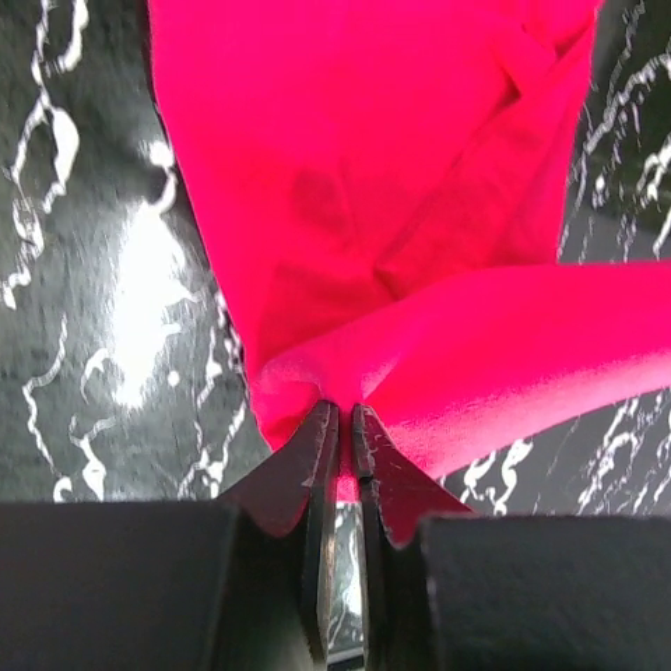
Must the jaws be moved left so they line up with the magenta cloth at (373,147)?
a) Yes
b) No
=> b
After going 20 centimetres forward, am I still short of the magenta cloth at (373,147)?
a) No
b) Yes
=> a
